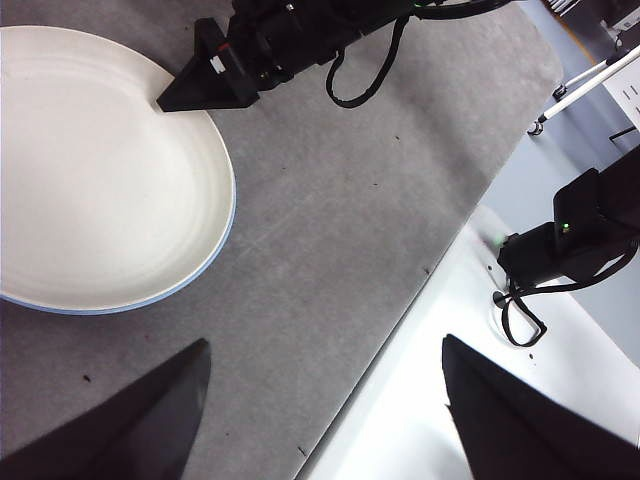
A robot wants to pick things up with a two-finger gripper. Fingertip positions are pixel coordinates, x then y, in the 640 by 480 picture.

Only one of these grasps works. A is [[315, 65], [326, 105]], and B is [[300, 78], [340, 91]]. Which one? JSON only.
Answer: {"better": "B", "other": "off_balance"}

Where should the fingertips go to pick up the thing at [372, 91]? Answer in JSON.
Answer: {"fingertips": [[363, 55], [372, 79]]}

